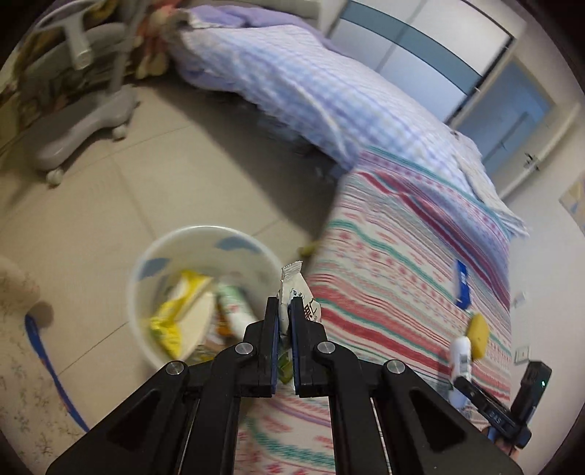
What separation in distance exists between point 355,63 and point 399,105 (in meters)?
0.94

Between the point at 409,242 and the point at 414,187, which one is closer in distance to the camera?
the point at 409,242

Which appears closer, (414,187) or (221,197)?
(414,187)

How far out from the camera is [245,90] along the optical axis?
614 millimetres

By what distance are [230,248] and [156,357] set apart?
0.16 metres

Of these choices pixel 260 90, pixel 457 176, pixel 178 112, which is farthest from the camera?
pixel 178 112

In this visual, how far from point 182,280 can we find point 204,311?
0.171ft

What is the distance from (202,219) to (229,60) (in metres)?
0.59

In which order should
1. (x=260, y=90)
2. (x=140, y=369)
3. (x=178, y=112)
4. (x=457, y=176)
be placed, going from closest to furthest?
(x=140, y=369) → (x=457, y=176) → (x=260, y=90) → (x=178, y=112)

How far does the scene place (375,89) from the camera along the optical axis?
0.57 meters

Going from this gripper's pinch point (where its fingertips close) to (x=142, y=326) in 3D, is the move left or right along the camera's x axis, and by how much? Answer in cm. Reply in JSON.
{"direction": "left", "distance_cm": 14.4}

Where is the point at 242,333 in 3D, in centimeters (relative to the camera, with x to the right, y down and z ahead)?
(-5.6, 10.9, 26.4)

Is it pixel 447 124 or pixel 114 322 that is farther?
pixel 447 124

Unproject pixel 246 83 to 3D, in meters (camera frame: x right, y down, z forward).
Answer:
(-0.133, -0.537, 0.590)

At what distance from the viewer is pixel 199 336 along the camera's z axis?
26.2 cm

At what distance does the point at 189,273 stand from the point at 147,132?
2.498ft

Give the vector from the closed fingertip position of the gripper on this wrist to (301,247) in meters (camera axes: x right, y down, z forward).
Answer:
(0.045, -0.031, 0.550)

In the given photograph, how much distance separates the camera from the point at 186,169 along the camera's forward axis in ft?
2.19

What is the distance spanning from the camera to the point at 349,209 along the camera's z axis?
1.167 feet

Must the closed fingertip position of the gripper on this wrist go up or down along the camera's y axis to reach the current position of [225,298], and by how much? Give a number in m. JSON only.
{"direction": "down", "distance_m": 0.037}

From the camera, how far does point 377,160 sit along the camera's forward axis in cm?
47.4

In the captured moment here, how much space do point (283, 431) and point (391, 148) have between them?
0.57m

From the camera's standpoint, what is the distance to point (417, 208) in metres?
0.41

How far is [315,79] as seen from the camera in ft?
1.63

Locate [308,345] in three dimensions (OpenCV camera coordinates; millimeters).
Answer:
(8, 38, 79)

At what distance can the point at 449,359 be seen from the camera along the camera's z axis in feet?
0.85

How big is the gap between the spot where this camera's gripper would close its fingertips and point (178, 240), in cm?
17.0
